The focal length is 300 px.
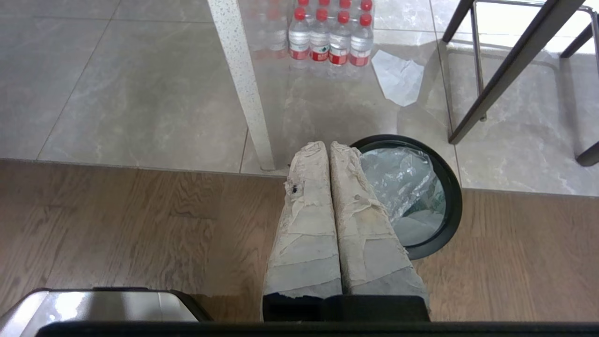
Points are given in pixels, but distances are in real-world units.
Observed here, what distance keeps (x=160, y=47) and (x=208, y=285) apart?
0.85 m

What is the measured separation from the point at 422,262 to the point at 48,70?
1.36 metres

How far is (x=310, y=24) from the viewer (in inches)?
34.57

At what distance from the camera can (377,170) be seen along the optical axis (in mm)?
507

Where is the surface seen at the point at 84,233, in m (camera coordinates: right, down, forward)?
(-0.575, 0.168, 0.789)

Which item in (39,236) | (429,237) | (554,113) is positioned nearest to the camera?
(429,237)

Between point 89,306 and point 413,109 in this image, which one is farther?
point 413,109

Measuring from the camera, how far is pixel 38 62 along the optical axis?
3.489ft

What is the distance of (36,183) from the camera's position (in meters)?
0.85

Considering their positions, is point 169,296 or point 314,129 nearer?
point 169,296

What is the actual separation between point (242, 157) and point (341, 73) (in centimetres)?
44.1

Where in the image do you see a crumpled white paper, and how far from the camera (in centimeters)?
(398,77), 101.6 centimeters

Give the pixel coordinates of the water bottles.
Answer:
(334, 35)

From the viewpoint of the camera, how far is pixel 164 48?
3.549 ft

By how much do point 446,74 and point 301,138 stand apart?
55.9cm

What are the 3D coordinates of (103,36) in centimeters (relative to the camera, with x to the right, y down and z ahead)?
(-74.4, -50.2, 111.7)

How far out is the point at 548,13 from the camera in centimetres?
52.0

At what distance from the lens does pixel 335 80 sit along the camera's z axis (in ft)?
3.31

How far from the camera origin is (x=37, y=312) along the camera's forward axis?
474 mm
